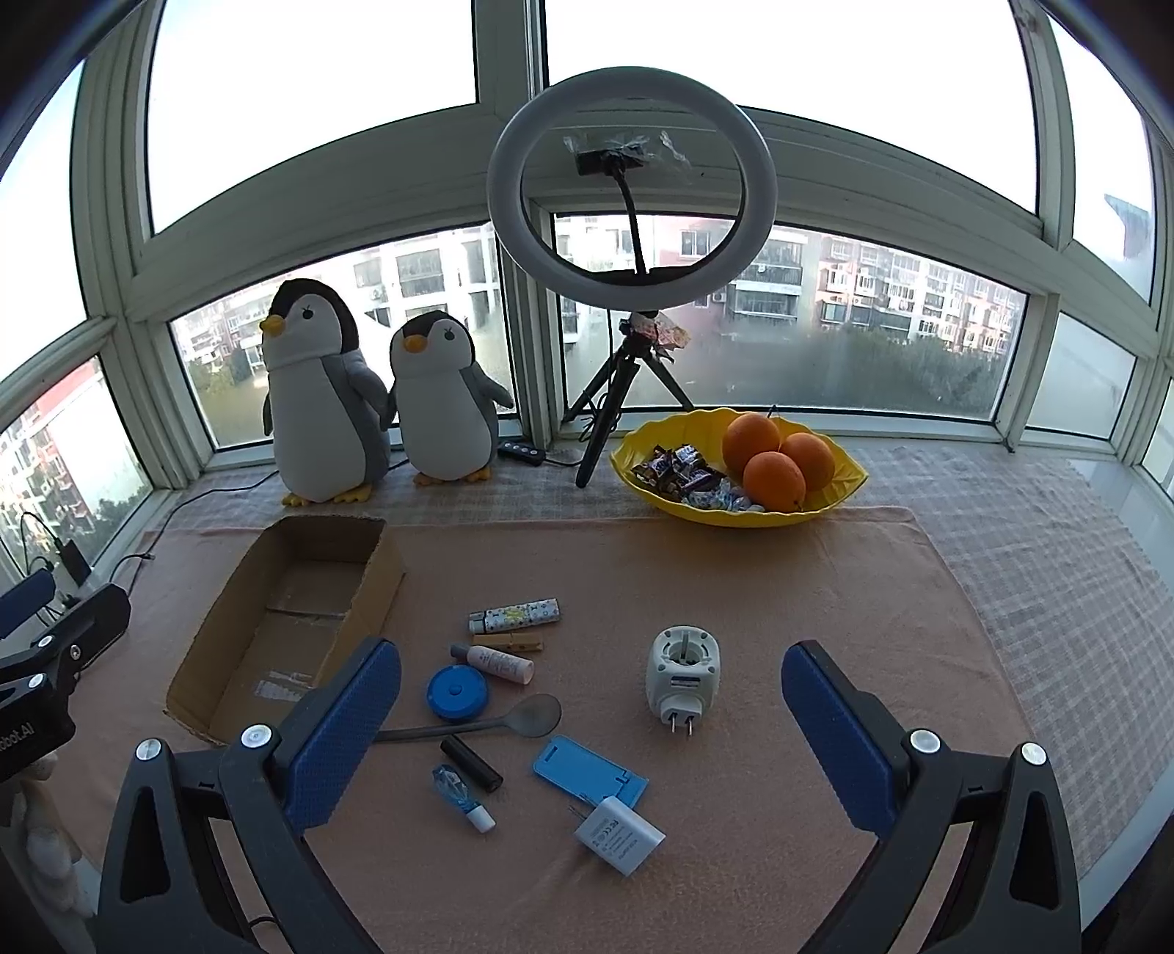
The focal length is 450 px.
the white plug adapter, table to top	50 millimeters
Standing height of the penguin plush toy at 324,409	268 millimeters
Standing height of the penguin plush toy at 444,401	196 millimeters
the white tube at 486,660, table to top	20 millimeters
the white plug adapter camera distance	289 millimeters
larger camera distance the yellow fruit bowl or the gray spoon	the yellow fruit bowl
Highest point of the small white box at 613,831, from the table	31 millimeters
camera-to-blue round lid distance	321 millimeters
